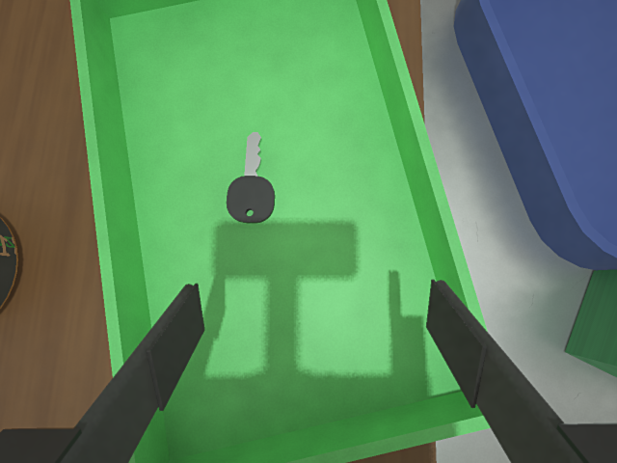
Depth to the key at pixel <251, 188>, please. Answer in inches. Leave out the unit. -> 6.7
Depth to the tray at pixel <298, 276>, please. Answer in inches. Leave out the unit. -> 6.6
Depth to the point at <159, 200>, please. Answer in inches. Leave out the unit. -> 6.9
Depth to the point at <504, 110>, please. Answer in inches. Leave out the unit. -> 6.6
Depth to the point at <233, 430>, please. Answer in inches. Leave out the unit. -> 6.1
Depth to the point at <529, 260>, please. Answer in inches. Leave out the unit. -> 6.7
